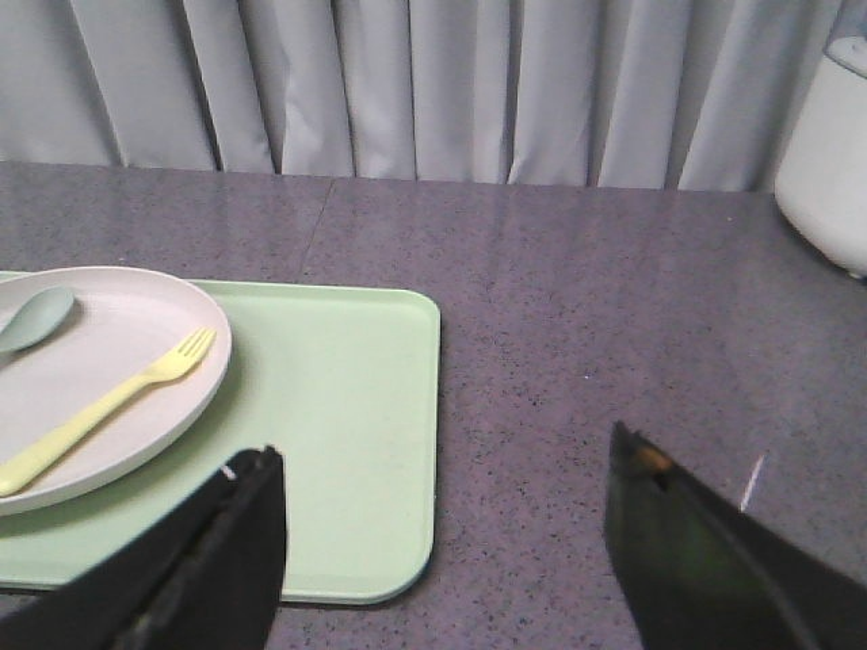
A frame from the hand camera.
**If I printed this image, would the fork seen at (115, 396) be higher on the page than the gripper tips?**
Yes

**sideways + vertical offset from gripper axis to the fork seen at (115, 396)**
8.0 inches left, 5.1 inches down

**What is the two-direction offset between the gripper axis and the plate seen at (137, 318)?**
8.7 inches left, 4.3 inches down

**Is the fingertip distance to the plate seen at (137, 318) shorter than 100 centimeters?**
Yes

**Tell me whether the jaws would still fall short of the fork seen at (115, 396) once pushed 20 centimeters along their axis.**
Yes

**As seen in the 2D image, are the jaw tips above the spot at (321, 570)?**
Yes

